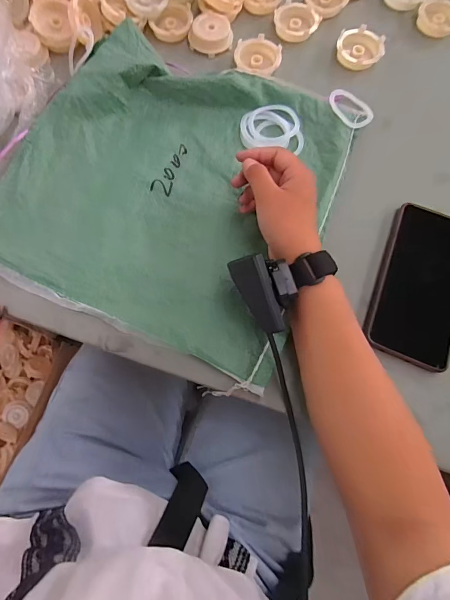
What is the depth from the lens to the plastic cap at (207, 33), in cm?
43.8
